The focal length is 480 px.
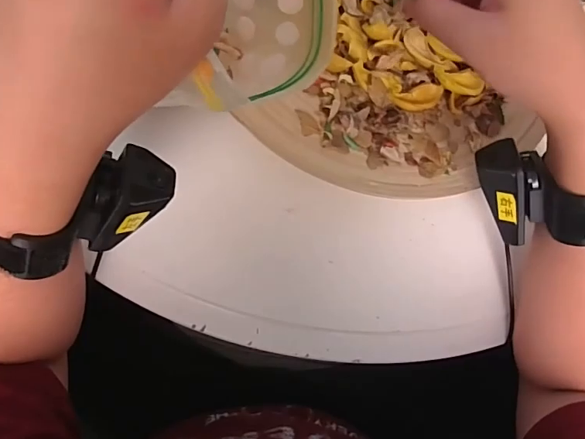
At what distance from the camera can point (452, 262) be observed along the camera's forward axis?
346 mm

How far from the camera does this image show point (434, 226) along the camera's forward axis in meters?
0.348

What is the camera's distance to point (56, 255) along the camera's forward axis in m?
0.198

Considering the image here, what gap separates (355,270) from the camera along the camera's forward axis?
341mm

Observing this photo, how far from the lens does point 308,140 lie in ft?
1.009

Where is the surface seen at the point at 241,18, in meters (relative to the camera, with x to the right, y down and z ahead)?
(-0.030, -0.121, 0.267)

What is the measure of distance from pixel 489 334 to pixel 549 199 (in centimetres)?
13.7

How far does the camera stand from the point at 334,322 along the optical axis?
33.8 centimetres

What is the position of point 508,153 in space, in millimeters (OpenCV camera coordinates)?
(129, -40, 262)

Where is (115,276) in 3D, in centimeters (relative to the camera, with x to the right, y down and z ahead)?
(-12.8, 4.0, 32.6)

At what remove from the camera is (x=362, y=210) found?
34.4 centimetres

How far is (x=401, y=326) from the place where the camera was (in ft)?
1.115

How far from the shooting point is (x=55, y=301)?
0.270 meters
